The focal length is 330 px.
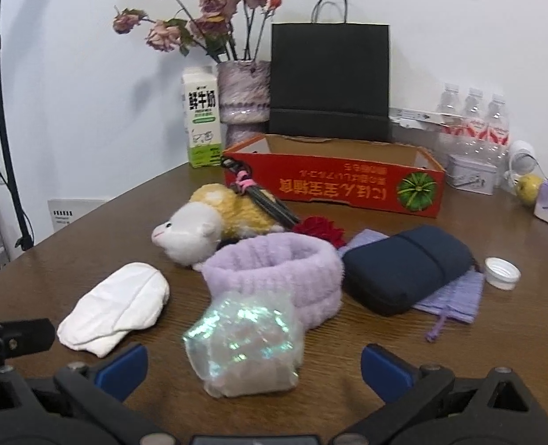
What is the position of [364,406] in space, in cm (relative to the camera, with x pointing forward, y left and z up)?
(16.3, -5.4, -10.4)

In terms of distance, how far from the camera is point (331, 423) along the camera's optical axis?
0.153 metres

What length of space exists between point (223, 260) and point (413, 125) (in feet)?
1.817

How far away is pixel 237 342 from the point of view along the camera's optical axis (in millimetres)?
154

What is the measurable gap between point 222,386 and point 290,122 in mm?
617

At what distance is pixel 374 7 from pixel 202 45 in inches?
16.09

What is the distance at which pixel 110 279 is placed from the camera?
0.874 feet

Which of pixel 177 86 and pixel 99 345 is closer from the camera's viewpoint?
pixel 99 345

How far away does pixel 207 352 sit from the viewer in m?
0.155

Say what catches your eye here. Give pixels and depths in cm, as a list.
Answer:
- glittery bag [244,350]: 15.2 cm

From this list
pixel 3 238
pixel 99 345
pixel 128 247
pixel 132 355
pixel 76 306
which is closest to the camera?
pixel 132 355

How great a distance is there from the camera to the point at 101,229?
413 mm

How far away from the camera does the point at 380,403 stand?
6.46 inches

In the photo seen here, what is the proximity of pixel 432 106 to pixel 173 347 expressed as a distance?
75.1 cm

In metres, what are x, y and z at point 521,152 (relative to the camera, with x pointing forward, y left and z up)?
(0.586, -0.566, 0.184)

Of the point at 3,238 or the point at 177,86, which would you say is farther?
the point at 3,238

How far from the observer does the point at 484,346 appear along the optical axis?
0.660 ft

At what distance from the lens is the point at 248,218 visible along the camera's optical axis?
1.105ft
